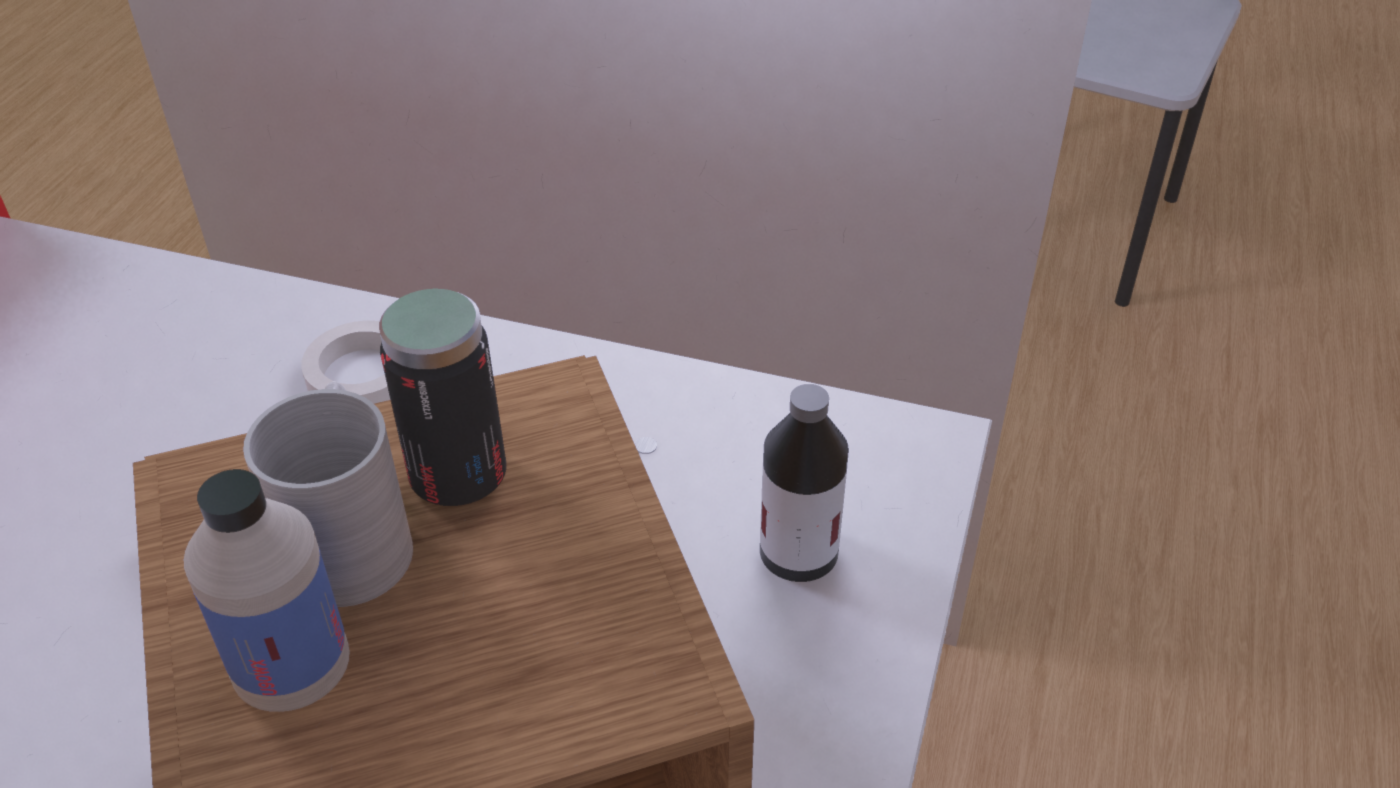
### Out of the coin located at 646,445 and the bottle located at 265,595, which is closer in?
bottle

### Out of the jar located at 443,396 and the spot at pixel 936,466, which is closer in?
jar located at 443,396

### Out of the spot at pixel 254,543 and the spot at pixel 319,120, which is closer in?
spot at pixel 254,543

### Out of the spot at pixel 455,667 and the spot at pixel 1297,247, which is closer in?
spot at pixel 455,667

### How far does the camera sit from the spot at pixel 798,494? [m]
1.068

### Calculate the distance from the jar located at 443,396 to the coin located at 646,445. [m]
0.499

